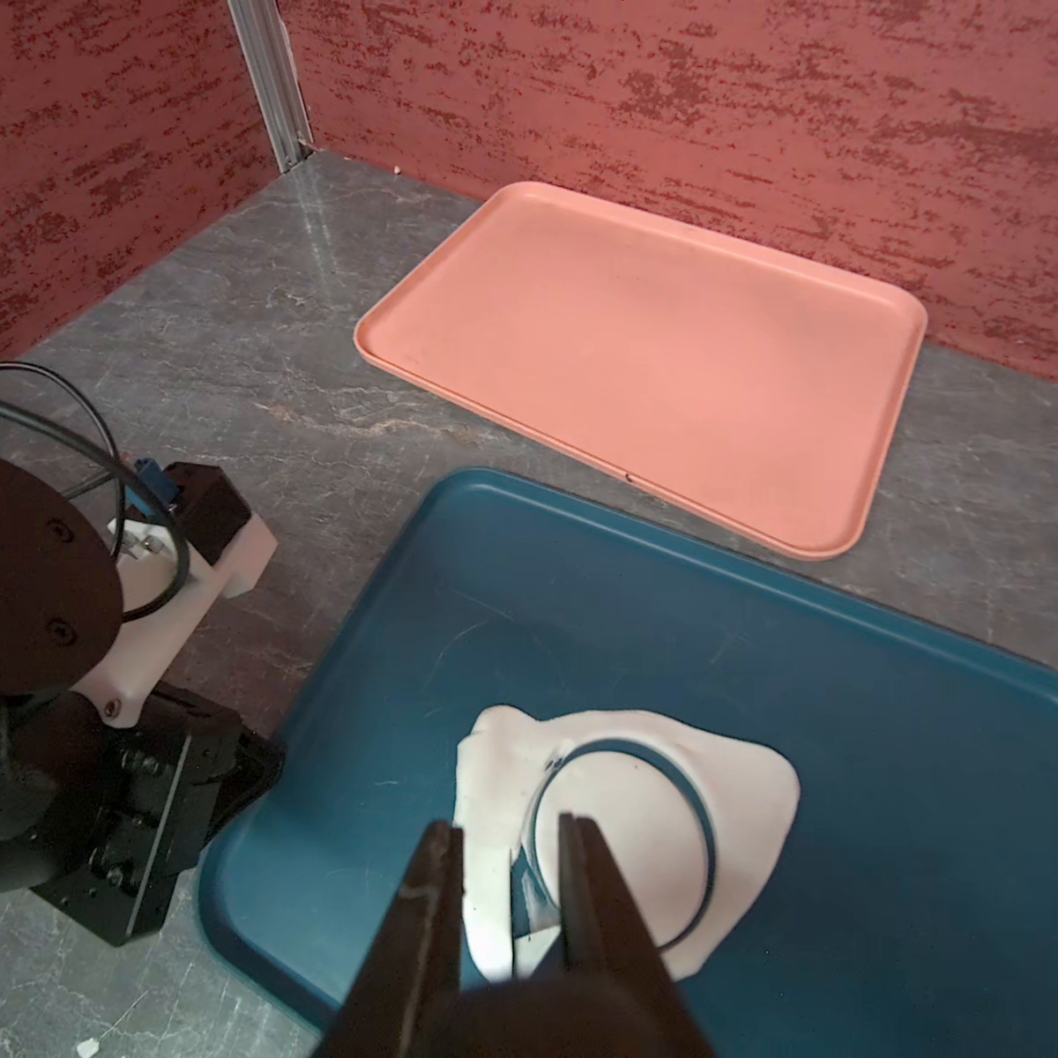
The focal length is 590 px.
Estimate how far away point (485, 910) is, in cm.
25.6
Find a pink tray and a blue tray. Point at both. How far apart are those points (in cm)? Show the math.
Pink tray: at (694, 358), depth ≈ 44.7 cm
Blue tray: at (952, 923), depth ≈ 25.2 cm
Gap across the image ≈ 27.7 cm
Depth gap = 44.7 - 25.2 = 19.5 cm
Total distance = sqrt(gap across the image^2 + depth gap^2) = sqrt(27.7^2 + 19.5^2) = 33.9 cm
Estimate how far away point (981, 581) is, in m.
0.341
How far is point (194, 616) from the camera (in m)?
0.224
